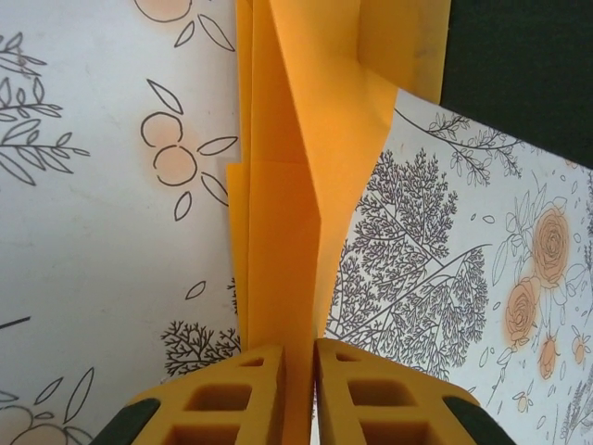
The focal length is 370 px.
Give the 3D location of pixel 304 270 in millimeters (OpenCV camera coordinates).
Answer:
(3, 11, 86)

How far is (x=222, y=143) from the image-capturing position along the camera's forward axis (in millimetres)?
87

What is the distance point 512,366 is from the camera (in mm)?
162

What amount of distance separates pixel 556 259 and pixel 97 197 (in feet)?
0.679

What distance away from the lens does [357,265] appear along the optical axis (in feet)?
0.364

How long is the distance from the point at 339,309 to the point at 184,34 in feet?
0.269

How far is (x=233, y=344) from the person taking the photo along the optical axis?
89 mm

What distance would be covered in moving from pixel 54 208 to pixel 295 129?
0.052m

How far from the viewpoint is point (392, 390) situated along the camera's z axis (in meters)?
0.072

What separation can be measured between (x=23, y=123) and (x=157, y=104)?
0.082 ft

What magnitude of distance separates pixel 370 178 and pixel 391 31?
4.9 centimetres

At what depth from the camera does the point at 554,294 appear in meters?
0.184

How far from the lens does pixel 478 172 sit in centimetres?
14.5

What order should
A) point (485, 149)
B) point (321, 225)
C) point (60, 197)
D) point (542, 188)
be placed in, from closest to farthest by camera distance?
point (60, 197) < point (321, 225) < point (485, 149) < point (542, 188)

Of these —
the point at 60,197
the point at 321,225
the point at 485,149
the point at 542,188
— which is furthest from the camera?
the point at 542,188

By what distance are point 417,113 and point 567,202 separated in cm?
12.4

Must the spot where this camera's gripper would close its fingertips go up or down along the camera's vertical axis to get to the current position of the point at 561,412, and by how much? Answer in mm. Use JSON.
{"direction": "down", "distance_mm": 64}

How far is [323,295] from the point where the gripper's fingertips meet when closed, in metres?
0.017

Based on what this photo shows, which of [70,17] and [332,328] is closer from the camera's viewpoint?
[70,17]

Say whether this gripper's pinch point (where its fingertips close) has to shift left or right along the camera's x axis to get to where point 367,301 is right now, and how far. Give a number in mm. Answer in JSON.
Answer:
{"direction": "right", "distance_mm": 21}

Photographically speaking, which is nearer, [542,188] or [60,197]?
[60,197]

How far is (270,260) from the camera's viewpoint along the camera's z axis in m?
0.086

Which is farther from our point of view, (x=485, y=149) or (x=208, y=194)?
(x=485, y=149)

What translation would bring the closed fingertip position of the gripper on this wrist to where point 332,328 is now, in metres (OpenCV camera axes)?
(0.010, -0.004, 0.012)

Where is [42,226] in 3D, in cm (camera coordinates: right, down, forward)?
(-4.7, 0.1, 6.8)

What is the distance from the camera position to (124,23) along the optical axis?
0.075 meters

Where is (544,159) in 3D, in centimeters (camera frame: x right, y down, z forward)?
(12.2, -3.0, 17.5)
